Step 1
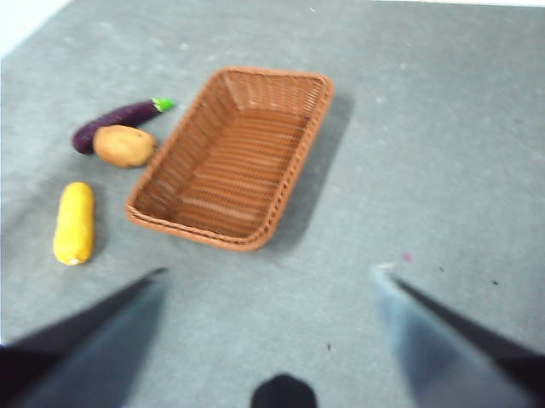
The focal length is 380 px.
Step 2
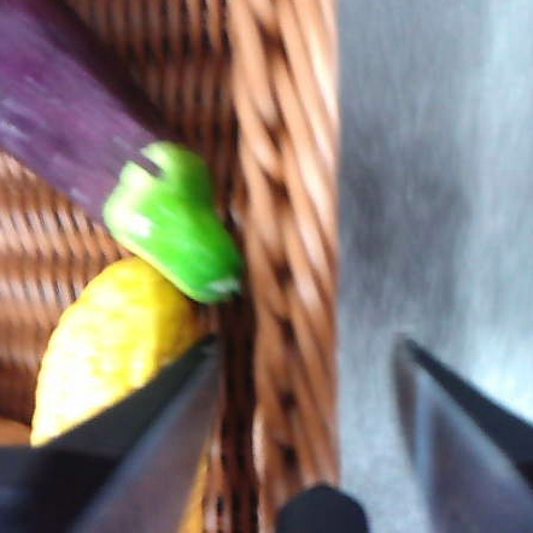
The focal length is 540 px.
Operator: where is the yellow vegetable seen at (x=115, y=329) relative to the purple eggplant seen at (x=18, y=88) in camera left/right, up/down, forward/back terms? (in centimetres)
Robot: right: 1.8 cm; down: 5.3 cm; forward: 0.6 cm
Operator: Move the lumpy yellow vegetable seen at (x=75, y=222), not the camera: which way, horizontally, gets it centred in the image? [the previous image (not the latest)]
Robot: right
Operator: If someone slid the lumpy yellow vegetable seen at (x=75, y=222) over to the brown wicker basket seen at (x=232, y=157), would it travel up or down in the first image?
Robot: up
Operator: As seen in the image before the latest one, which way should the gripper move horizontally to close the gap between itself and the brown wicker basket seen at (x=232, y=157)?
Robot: left
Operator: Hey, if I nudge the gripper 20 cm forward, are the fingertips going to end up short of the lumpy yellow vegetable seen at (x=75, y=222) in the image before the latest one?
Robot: yes
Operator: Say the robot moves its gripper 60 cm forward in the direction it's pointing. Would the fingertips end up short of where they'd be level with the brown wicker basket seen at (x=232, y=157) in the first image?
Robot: no
